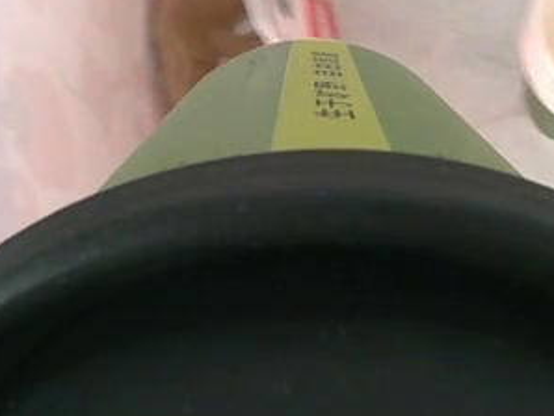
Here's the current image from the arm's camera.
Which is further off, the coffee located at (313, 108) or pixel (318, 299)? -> It would be the coffee located at (313, 108).
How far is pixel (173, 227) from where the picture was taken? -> About 0.053 metres.
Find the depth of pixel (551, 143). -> It's about 0.446 metres away.
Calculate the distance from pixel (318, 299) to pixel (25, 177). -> Estimated: 0.266 metres.
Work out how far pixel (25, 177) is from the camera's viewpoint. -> Close to 0.297 metres.
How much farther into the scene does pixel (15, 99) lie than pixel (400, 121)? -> Looks like 0.215 metres.
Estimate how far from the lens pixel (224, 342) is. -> I'd estimate 0.052 metres.
